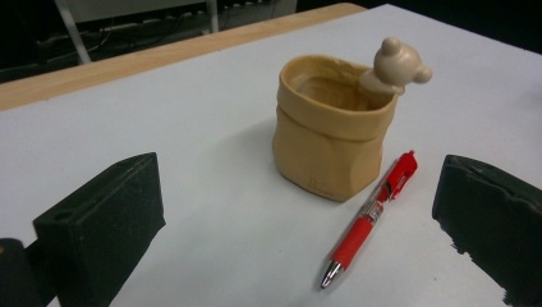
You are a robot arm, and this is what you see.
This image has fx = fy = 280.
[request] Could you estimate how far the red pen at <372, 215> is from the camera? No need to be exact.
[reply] About 0.19 m
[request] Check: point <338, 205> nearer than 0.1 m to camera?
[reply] No
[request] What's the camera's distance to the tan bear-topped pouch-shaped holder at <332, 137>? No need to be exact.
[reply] About 0.17 m
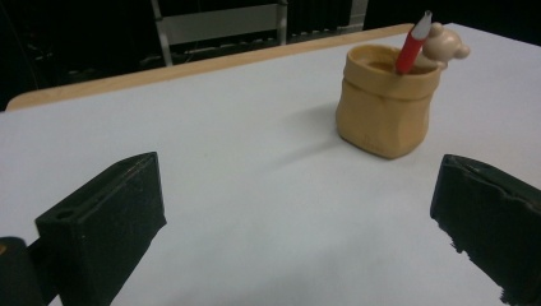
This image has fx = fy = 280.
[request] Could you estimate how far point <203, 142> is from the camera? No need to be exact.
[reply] About 0.27 m
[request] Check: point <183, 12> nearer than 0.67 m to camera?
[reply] No
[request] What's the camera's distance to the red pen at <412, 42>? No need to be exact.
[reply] About 0.19 m
